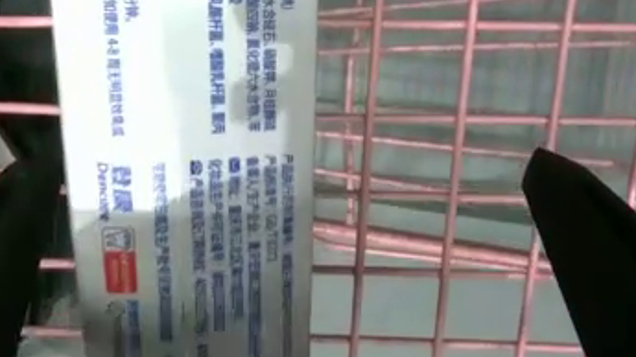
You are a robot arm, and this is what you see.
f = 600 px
Prompt: More than 34 centimetres between the camera and the surface at x=402, y=94? Answer yes or no.
Response: Yes.

Prompt: More than 110 centimetres between the camera and the surface at x=399, y=69? Answer yes or no.
Response: No.

Prompt: More than 30 centimetres between the camera and the surface at x=535, y=85? Answer yes or no.
Response: Yes.

Prompt: More than 30 centimetres between the camera and the surface at x=406, y=91? Answer yes or no.
Response: Yes.

Prompt: More than 39 centimetres between the camera and the surface at x=445, y=56? Answer yes or no.
Response: Yes.

